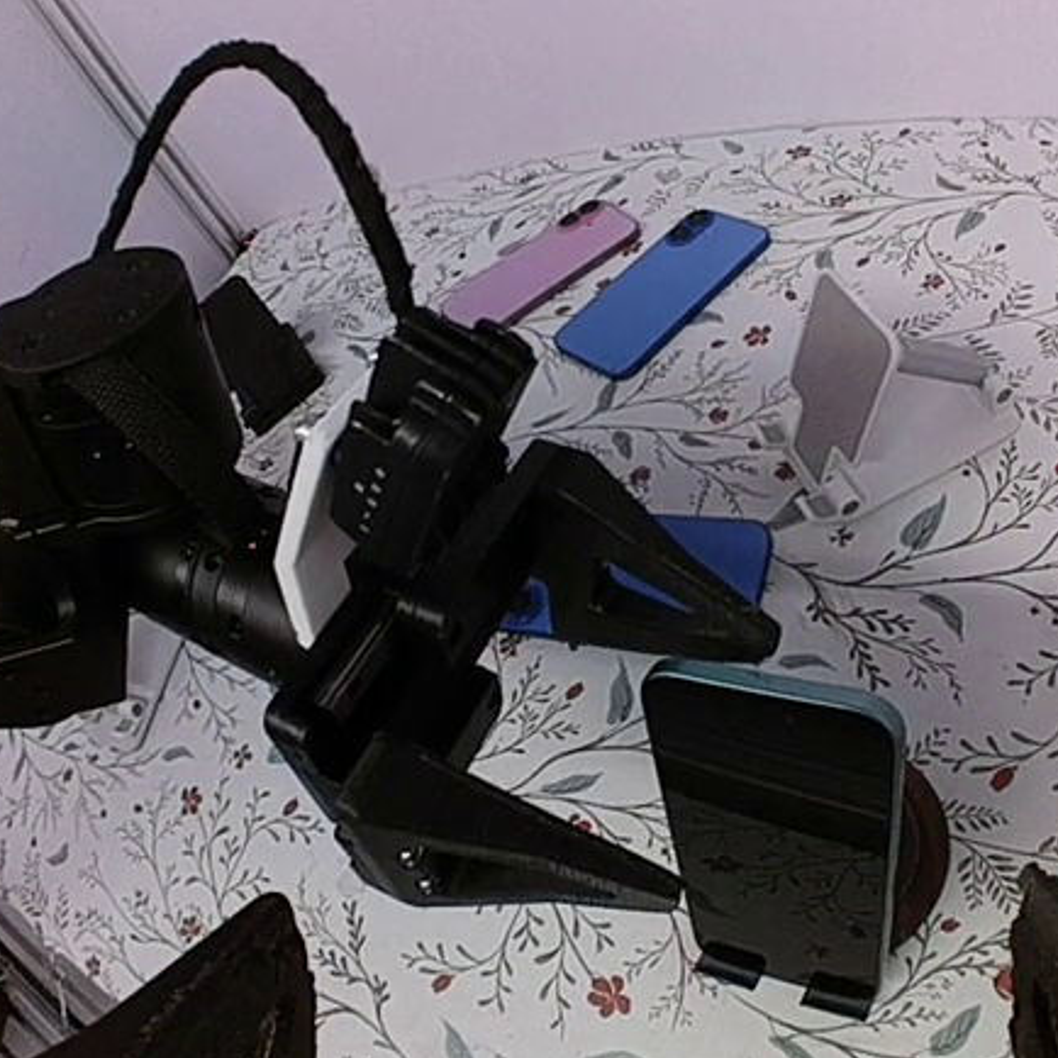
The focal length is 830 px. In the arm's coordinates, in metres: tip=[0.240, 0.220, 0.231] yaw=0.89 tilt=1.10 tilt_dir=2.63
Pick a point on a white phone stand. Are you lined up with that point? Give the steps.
White phone stand: pixel (925, 415)
Going straight down, the gripper lands at: (850, 998)
Gap right in the picture ≈ 0.070 m
Gap up in the picture ≈ 0.258 m
Picture right, in the arm's axes = (cos(yaw), sin(yaw)) = (cos(0.89), sin(0.89)) = (0.629, 0.777)
Picture up, in the arm's axes = (-sin(yaw), cos(yaw)) = (-0.777, 0.629)
Move = gap right * picture right + gap up * picture up = 0.070 * (0.629, 0.777) + 0.258 * (-0.777, 0.629) = (-0.156, 0.217) m
New position = tip + move = (0.240, 0.220) + (-0.156, 0.217) = (0.084, 0.437) m
Distance to move = sqrt((-0.156)^2 + 0.217^2) = 0.267 m
Lined up (within 0.02 m)? 0.267 >= 0.02, so no
